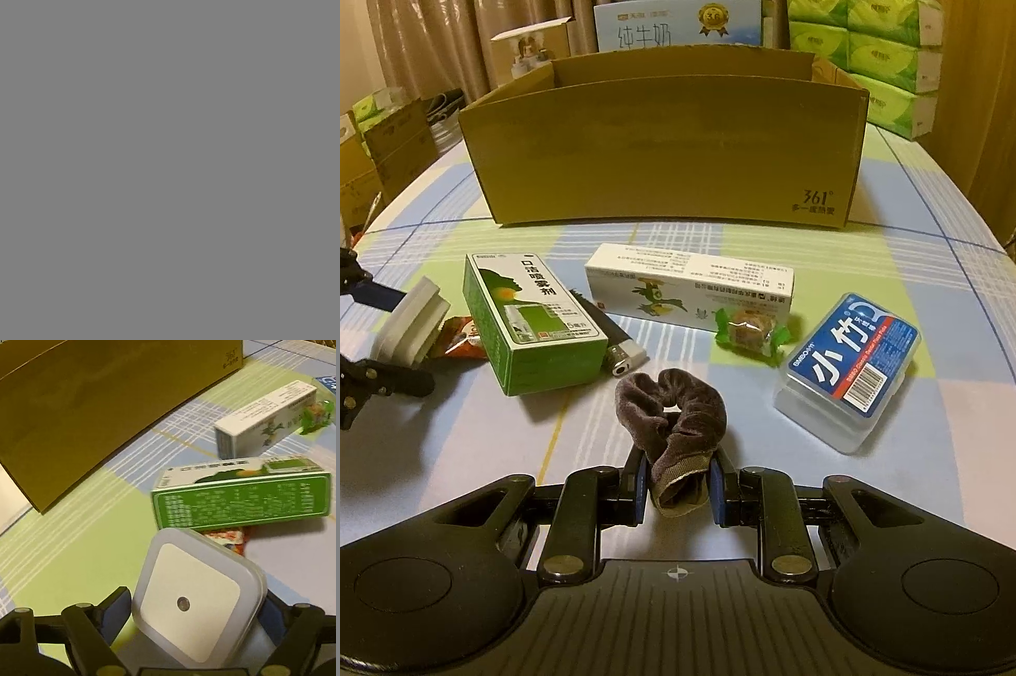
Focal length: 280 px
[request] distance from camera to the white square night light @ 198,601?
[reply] about 119 mm
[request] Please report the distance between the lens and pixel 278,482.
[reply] about 159 mm
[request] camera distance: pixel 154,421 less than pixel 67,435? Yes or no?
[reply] no
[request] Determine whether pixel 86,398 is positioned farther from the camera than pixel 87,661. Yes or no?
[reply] yes
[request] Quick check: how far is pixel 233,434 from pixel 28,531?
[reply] about 200 mm
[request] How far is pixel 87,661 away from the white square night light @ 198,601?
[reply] about 65 mm
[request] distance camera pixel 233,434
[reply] about 213 mm
